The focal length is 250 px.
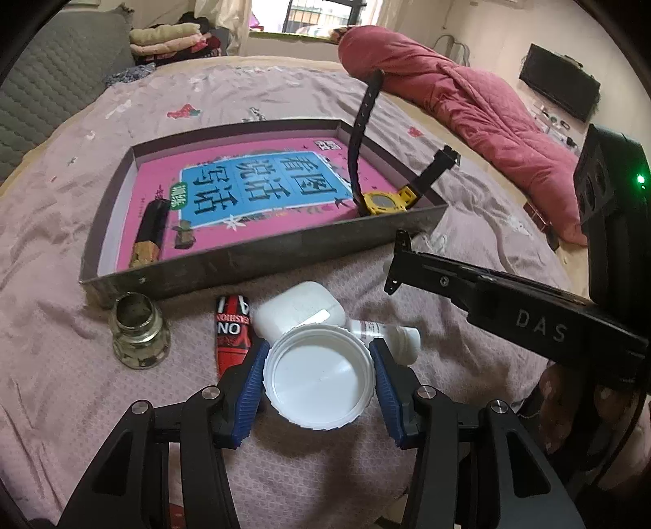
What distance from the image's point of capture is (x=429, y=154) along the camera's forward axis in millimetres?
394

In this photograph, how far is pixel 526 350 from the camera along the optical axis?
0.558 ft

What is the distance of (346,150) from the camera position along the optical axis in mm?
313

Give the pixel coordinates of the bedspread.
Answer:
(61,366)

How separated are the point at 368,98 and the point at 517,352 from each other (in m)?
0.235

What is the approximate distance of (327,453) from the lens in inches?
4.46

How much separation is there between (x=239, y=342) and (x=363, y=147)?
0.285 meters

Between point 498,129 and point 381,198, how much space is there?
72.1 cm

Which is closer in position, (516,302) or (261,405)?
(516,302)

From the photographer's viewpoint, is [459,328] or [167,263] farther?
[459,328]

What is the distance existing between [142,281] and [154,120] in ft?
1.359

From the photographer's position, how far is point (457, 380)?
14.5 cm

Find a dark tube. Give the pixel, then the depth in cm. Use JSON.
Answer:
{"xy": [151, 229], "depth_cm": 14.8}

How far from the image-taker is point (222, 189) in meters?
0.219

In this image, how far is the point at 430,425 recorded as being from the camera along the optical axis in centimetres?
6.1

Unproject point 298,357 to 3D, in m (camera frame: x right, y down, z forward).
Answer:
(-0.011, 0.037, 0.115)

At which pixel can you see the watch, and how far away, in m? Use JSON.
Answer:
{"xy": [379, 203], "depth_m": 0.211}

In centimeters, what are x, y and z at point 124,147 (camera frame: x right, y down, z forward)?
(-30.2, -20.3, 25.6)

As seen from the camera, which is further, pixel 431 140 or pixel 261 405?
pixel 431 140

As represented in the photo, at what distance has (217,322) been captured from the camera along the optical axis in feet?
0.490

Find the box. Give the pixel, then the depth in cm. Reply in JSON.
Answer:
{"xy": [260, 260], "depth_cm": 16.0}

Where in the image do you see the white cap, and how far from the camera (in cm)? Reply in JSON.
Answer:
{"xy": [317, 377], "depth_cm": 11.1}
